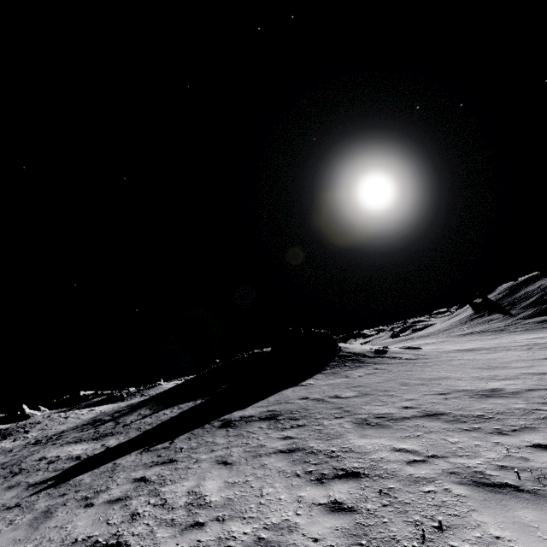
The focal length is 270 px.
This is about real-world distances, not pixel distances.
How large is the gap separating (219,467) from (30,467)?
1056 cm

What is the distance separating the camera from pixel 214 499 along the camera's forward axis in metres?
5.27

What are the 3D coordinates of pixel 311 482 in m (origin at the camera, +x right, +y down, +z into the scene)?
(0.72, 3.98, 5.21)

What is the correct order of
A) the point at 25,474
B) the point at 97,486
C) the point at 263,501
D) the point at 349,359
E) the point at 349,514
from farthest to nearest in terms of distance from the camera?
the point at 349,359, the point at 25,474, the point at 97,486, the point at 263,501, the point at 349,514

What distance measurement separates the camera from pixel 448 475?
4582mm

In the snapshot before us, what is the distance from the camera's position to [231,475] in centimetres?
623

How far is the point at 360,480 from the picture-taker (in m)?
4.92

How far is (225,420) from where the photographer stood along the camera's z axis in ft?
40.0

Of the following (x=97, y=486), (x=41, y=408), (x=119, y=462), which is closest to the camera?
(x=97, y=486)

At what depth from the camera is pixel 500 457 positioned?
4918mm

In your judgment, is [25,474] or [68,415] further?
[68,415]

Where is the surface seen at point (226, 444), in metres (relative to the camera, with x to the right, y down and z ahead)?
(-1.52, 5.48, 8.74)

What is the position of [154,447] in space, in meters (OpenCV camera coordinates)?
(-4.59, 6.70, 10.53)

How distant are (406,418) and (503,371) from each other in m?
7.67

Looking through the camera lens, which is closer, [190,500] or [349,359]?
[190,500]

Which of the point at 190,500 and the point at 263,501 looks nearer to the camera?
the point at 263,501

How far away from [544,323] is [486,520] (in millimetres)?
44036

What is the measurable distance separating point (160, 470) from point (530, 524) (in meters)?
8.09

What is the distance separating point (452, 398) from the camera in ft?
30.0

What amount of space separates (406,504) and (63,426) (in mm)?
38546

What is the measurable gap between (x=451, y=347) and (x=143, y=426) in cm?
2820

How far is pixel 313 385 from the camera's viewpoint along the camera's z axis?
53.3 ft

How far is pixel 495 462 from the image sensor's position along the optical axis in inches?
188
